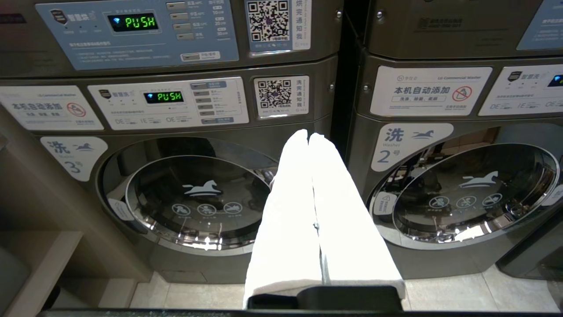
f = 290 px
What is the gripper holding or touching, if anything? Nothing that can be seen
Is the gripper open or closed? Closed
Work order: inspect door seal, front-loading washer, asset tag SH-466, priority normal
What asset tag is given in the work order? SH-466
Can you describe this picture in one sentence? A white two-fingered gripper points toward stacked front-loading laundry machines with round dark doors, QR code stickers and Chinese labels, standing on a light tiled floor.
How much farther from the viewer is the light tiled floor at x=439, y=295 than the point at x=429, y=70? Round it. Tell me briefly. 66 centimeters, approximately.
